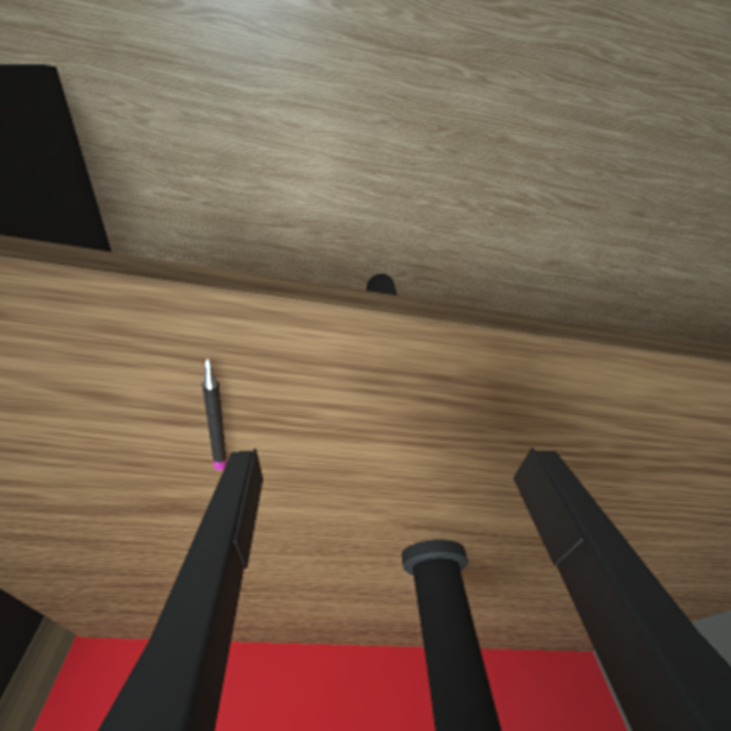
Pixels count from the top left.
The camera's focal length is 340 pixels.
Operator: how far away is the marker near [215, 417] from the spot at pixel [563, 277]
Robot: Straight line: 1187 mm.
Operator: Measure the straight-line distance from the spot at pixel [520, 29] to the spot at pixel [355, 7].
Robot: Around 338 mm, point to point.
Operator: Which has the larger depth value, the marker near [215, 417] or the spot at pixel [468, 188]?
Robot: I'd go with the spot at pixel [468, 188].
